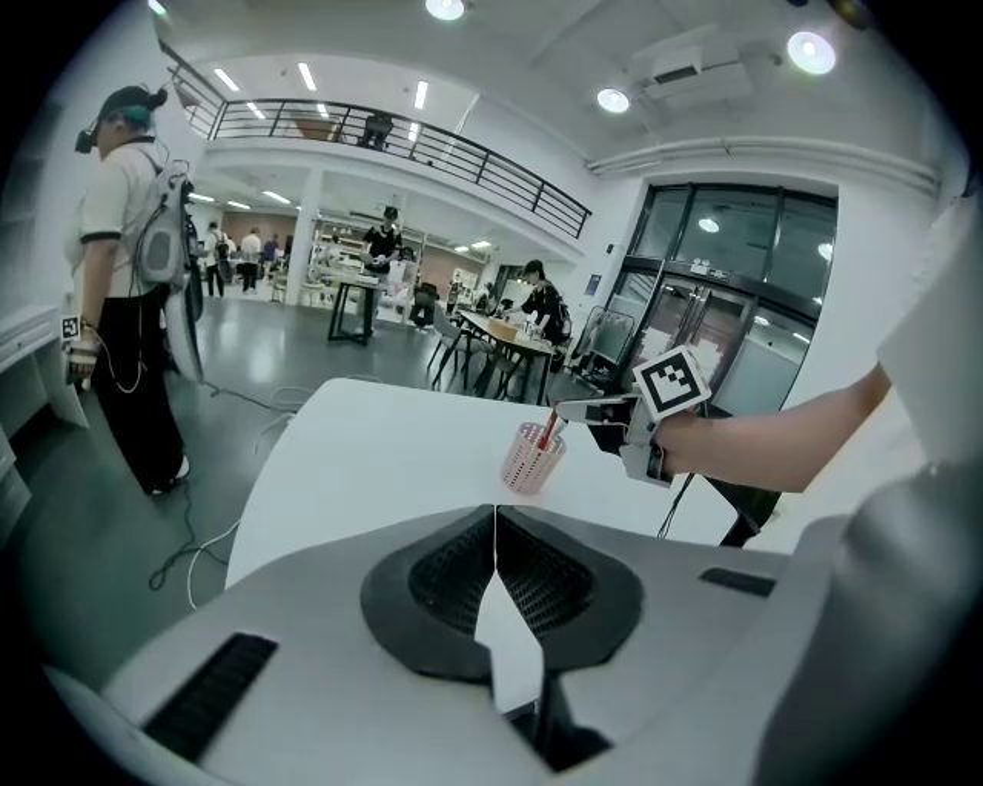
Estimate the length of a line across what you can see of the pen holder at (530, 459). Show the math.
Real span ≈ 7.8 cm
Opposite edges: (510, 449), (551, 470)
Span in the image = √((551 - 510)² + (470 - 449)²) = 46 px
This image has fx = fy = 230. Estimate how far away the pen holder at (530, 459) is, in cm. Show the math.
Distance = focal length × real span / span in the image = 230 × 7.8 / 46 = 39.0 cm
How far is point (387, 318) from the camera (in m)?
4.252
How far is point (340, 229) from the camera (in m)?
3.390
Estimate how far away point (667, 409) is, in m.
0.215
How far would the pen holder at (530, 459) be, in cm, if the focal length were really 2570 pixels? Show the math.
Distance = focal length × real span / span in the image = 2570 × 7.8 / 46 = 435.8 cm
